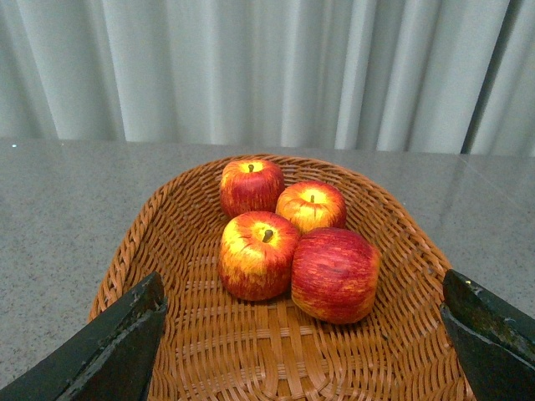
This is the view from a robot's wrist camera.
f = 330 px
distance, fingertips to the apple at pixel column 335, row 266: 13.0 centimetres
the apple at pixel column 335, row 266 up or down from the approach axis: down
